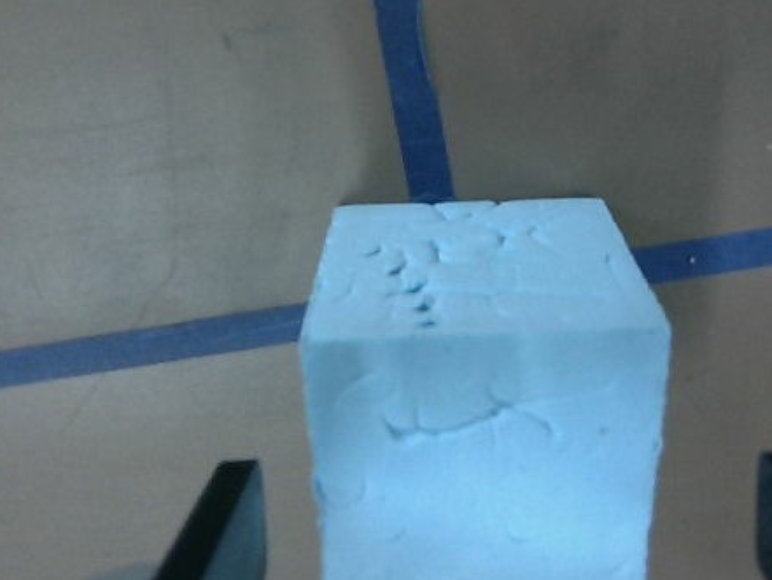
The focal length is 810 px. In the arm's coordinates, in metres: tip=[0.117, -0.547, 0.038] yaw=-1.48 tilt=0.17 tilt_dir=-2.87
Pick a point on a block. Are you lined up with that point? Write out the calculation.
Block: at (485, 410)
Spot straight below the gripper: (504, 473)
Error right in the picture ~ -0.005 m
Error up in the picture ~ 0.027 m
Picture right, in the arm's axes = (cos(yaw), sin(yaw)) = (cos(-1.48), sin(-1.48)) = (0.091, -0.996)
Picture up, in the arm's axes = (-sin(yaw), cos(yaw)) = (0.996, 0.091)
Move = error right * picture right + error up * picture up = -0.005 * (0.091, -0.996) + 0.027 * (0.996, 0.091) = (0.026, 0.007) m
Target = tip + move = (0.117, -0.547) + (0.026, 0.007) = (0.143, -0.540) m
Distance to move = sqrt(0.026**2 + 0.007**2) = 0.027 m
Lined up (within 0.02 m)? 0.027 >= 0.02, so no
